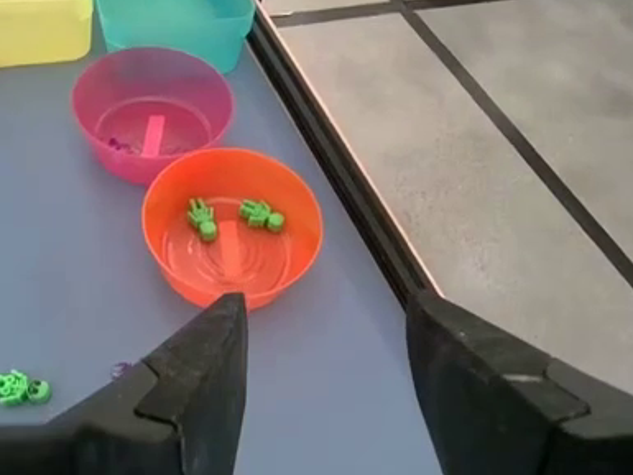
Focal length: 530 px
What is the depth value of the orange bowl at 293,227 in inches? No need to be exact. Reply in plain English.
The z-distance from the camera to the orange bowl at 293,227 is 15 in.
What's the z-distance of the spot at 572,58 from the camera in inches? No need to be exact. Reply in plain English.
Along the camera's viewing axis, the spot at 572,58 is 86 in out.
Can you estimate how far the spot at 214,451 is from the orange bowl at 293,227 in inches? No need to be exact. Reply in plain English.
The vector from the orange bowl at 293,227 to the spot at 214,451 has a length of 12 in.
Need depth of the spot at 577,96 from the camera. In inches, please. No need to be exact. Reply in plain English.
The spot at 577,96 appears at a camera distance of 81 in.
depth of the spot at 586,165
In inches, please. No need to be exact. Reply in plain English.
The scene depth at the spot at 586,165 is 73 in.
From the camera, how far is the spot at 359,365 in inches? No need to be exact. Reply in plain English.
The spot at 359,365 is at a depth of 14 in.
distance the spot at 586,165 and the spot at 577,96
In inches, please. No need to be exact. Reply in plain English.
The real-world distance between the spot at 586,165 and the spot at 577,96 is approximately 14 in.
Depth of the spot at 23,119 minus depth of the spot at 214,451 in inches? No need to be exact. Reply in plain English.
Relative to the spot at 214,451, the spot at 23,119 is further back by 13 in.
